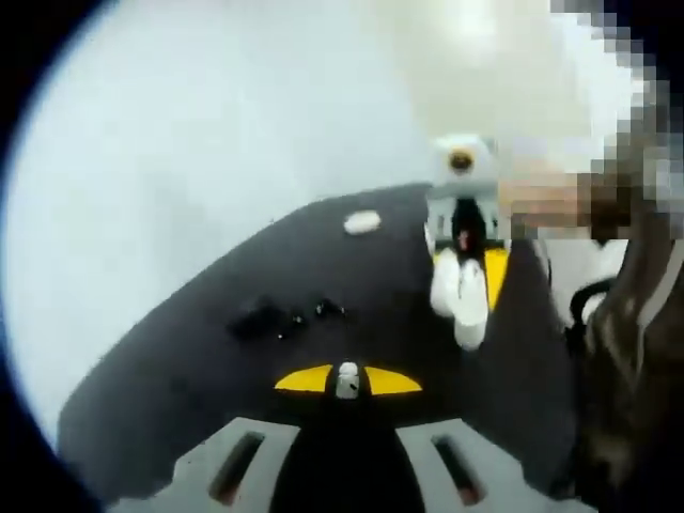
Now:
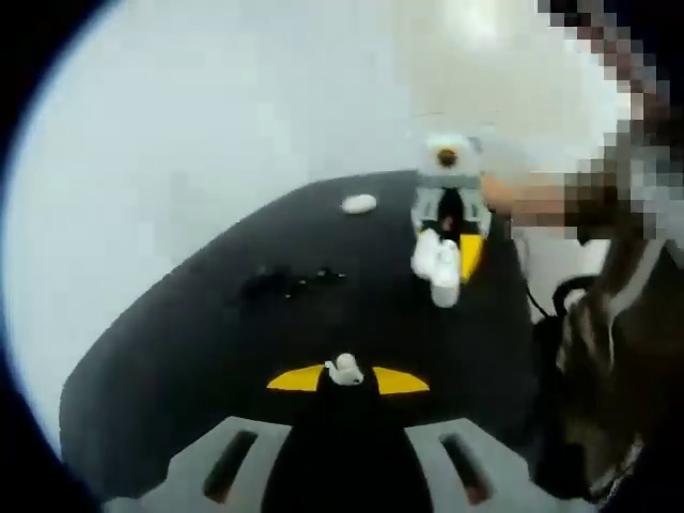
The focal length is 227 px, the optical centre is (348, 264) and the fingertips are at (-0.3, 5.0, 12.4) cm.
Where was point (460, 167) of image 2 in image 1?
[474, 171]
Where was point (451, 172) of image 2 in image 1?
[465, 178]
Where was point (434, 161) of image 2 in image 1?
[446, 166]
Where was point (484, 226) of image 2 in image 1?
[504, 237]
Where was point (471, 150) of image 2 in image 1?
[486, 151]
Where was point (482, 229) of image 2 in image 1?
[502, 241]
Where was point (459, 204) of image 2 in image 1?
[476, 215]
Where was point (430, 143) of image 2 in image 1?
[440, 145]
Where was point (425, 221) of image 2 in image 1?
[441, 240]
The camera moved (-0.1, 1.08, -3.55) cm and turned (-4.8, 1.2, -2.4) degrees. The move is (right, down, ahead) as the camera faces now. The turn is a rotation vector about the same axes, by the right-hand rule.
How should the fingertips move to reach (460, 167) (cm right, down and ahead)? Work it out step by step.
In image 1: (474, 171)
Lens distortion: too large to triangulate
Estimated depth ≈ 23.4 cm
Right of the camera ≈ 13.5 cm
Down from the camera ≈ -11.8 cm
Offset = (right, down, depth) - fingertips = (13.5, -11.8, 23.4) - (-0.3, 5.0, 12.4) = (13.8, -16.8, 11.0) cm
If I closed now, would that point be between the fingertips? no
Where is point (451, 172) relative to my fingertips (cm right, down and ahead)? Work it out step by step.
In image 1: (465, 178)
Lens distortion: too large to triangulate
Estimated depth ≈ 24.2 cm
Right of the camera ≈ 12.6 cm
Down from the camera ≈ -11.2 cm
Offset = (right, down, depth) - fingertips = (12.6, -11.2, 24.2) - (-0.3, 5.0, 12.4) = (12.9, -16.2, 11.8) cm
If I closed now, would that point be between the fingertips? no
